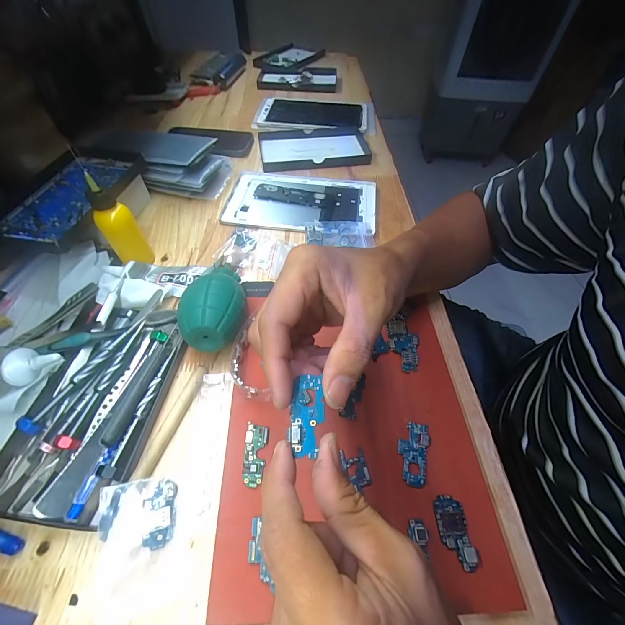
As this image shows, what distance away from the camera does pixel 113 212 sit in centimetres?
30.2

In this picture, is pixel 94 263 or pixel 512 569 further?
pixel 94 263

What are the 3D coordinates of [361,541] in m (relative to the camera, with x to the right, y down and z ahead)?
(0.020, 0.096, 0.127)

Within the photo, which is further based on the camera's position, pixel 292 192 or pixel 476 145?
pixel 476 145

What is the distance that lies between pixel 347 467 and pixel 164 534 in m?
0.133

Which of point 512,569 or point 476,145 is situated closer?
point 512,569

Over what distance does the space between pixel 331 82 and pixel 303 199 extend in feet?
1.212

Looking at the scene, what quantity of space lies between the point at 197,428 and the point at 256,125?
51.6 centimetres

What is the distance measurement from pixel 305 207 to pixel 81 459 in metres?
0.364

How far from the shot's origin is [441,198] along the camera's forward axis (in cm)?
171.1

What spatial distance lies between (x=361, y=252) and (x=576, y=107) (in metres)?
1.818

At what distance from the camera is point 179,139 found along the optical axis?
0.432m

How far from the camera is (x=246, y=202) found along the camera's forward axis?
429 millimetres

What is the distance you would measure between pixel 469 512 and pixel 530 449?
14.3cm

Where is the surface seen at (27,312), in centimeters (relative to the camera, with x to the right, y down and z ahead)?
(-28.8, 0.0, 30.7)

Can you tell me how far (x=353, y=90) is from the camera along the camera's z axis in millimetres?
627

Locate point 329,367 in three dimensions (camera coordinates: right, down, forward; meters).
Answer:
(0.009, 0.030, 0.164)

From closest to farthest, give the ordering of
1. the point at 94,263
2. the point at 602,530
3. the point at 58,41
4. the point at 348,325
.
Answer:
the point at 348,325, the point at 602,530, the point at 94,263, the point at 58,41

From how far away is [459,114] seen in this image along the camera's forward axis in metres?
1.295

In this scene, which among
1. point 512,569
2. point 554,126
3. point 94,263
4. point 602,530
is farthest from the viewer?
point 554,126

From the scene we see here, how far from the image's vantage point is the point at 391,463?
23.2cm

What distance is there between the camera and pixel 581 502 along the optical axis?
0.252 meters

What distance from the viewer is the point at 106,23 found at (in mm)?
574
